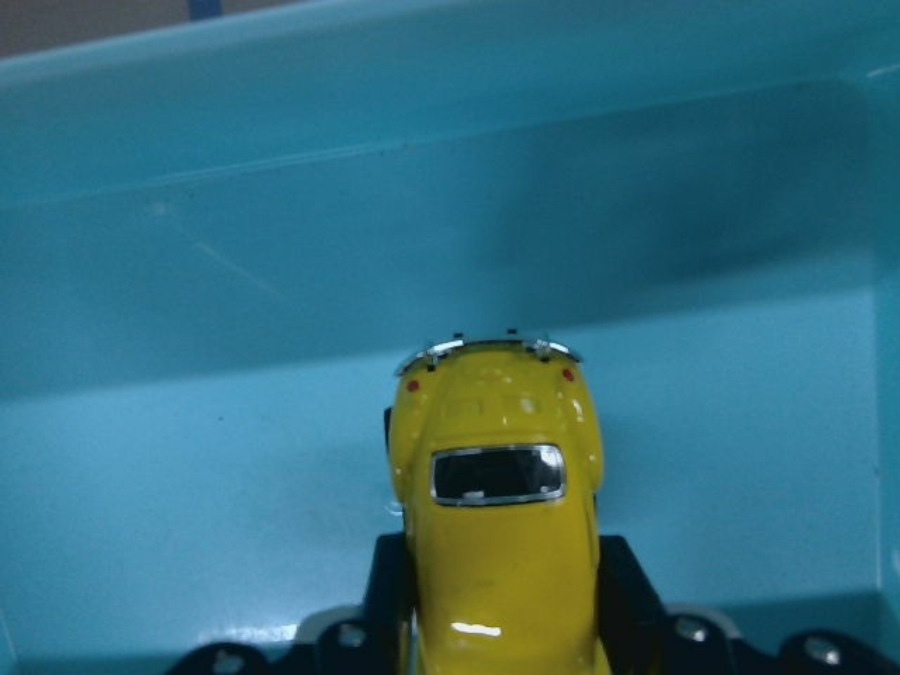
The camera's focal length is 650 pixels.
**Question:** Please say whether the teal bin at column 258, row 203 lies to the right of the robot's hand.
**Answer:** No.

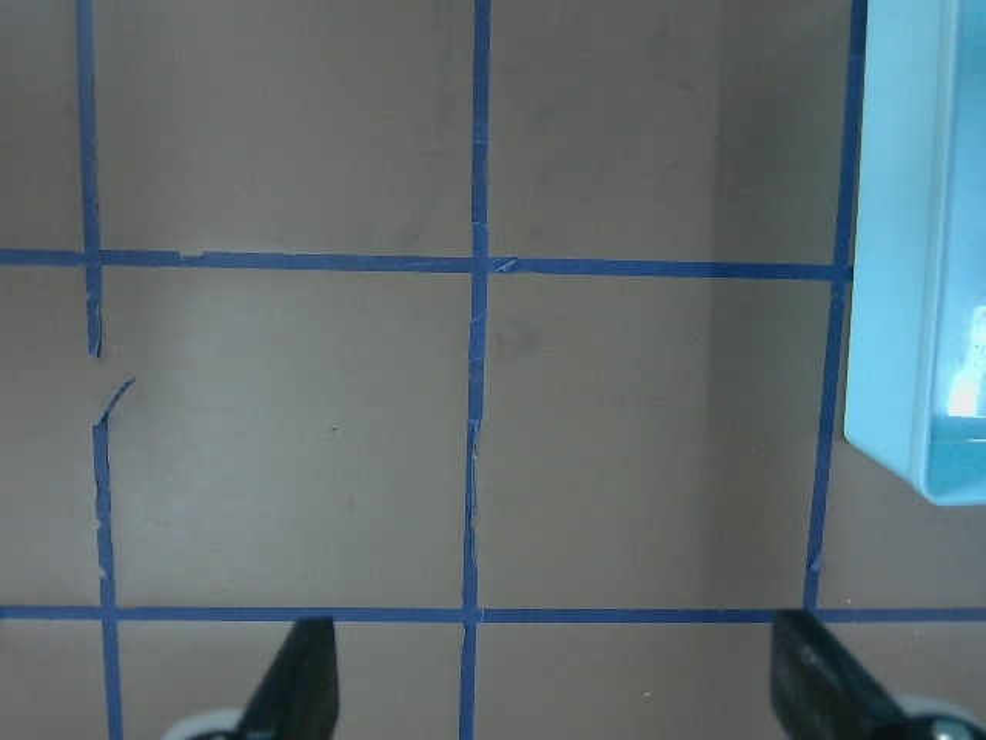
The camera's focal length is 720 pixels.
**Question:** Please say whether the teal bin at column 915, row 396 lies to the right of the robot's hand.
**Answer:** Yes.

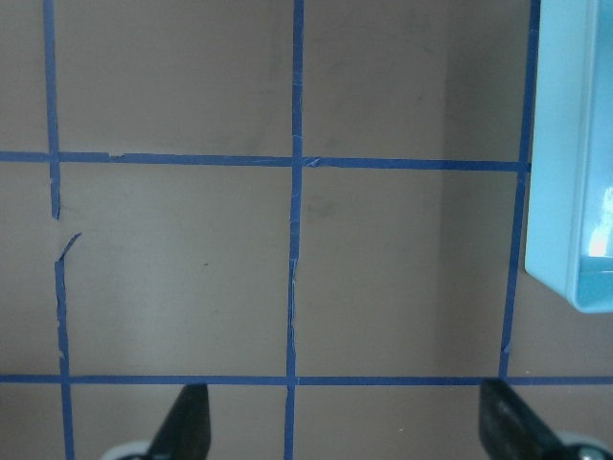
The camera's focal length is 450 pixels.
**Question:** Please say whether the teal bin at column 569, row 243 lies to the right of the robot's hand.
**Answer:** Yes.

